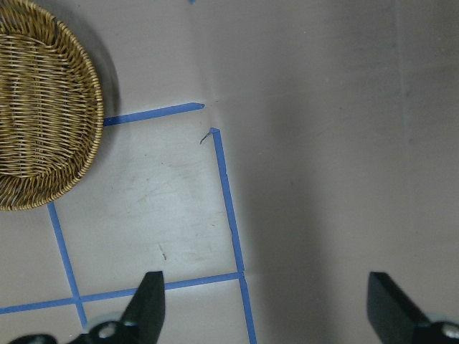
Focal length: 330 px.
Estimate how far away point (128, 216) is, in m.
0.45
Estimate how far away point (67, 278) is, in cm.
46.4
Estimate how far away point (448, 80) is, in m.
0.41
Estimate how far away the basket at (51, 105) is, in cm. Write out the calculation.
Physical size ≈ 21.4 cm
Edge pixels: (51, 14), (51, 201)
Apparent size = 201 - 14 = 187 px
Depth = focal length × physical size / apparent size = 330 × 21.4 / 187 = 37.8 cm
